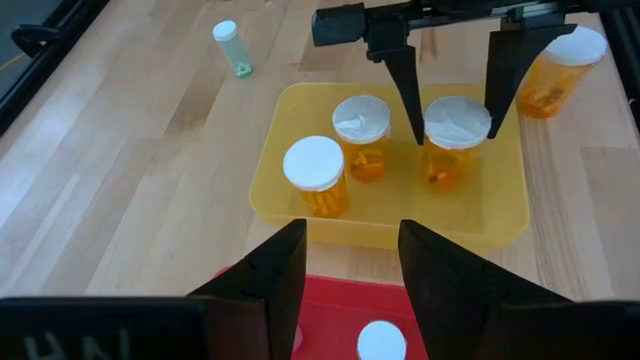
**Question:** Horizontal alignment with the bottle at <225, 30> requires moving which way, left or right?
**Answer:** left

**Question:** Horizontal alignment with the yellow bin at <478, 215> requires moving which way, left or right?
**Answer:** right

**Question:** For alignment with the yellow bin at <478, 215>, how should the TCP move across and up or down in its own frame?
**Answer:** 12 cm right and 6 cm down

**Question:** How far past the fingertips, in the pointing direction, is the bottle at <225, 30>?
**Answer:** 29 cm

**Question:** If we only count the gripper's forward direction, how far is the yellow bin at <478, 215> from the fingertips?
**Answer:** 15 cm

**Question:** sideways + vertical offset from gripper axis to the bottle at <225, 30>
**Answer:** 12 cm left and 9 cm up

